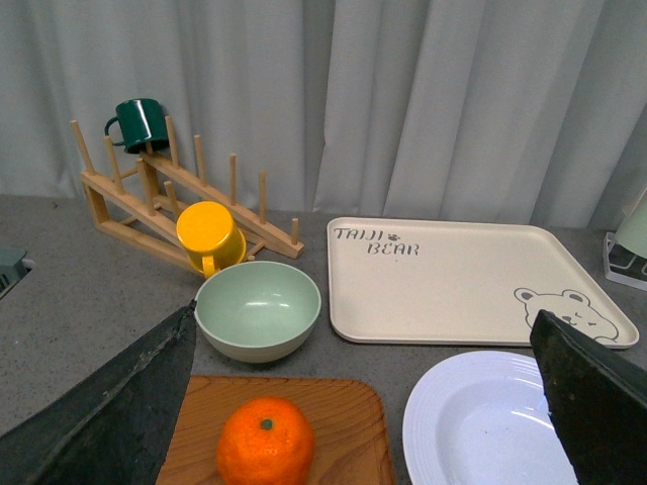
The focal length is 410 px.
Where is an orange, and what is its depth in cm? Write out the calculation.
Pixel: (265, 441)
Edges: (218, 440), (314, 440)
Apparent size = 314 - 218 = 96 px
Physical size ≈ 7.1 cm
Distance from the camera = focal length * physical size / apparent size = 410 * 7.1 / 96 = 30.3 cm
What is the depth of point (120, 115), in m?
0.613
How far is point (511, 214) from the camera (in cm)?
72.8
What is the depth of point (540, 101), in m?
0.611
